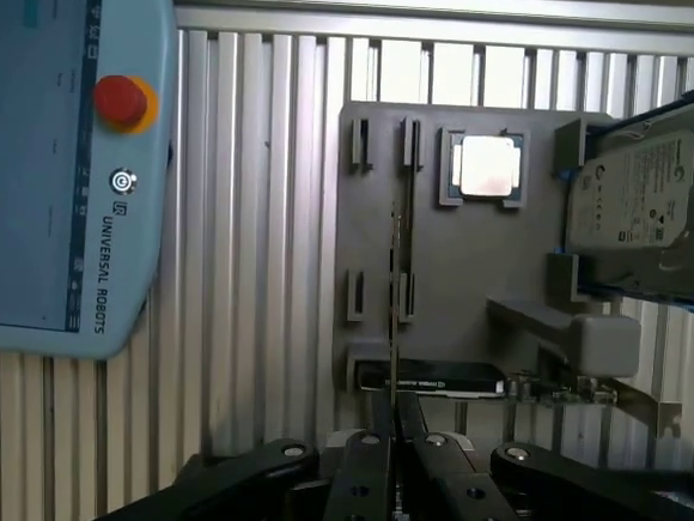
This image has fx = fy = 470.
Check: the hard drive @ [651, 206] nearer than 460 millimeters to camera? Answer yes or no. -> Yes.
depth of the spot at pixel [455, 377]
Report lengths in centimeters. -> Roughly 28.8 centimeters.
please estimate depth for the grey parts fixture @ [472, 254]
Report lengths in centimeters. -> Roughly 35.5 centimeters.
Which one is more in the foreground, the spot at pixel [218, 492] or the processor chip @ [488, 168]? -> The spot at pixel [218, 492].
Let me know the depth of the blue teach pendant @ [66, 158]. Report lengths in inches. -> Roughly 12.4 inches.
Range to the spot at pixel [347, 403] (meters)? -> Roughly 0.362 meters.
